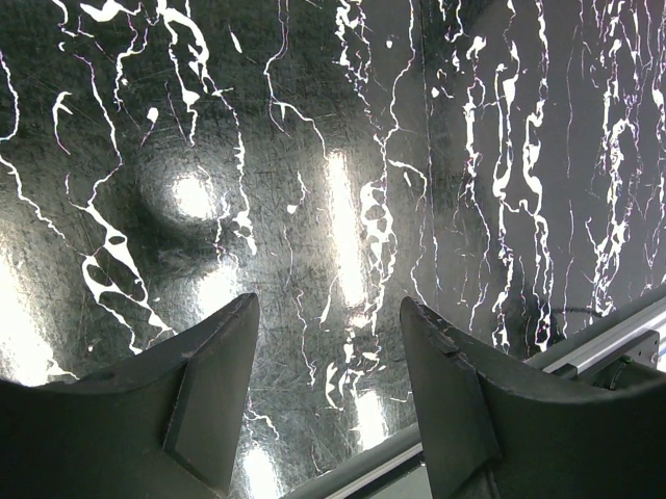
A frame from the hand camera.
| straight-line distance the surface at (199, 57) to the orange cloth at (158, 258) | No orange cloth in view. |
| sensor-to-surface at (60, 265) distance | 19.3 centimeters. |
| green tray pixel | Not visible. |
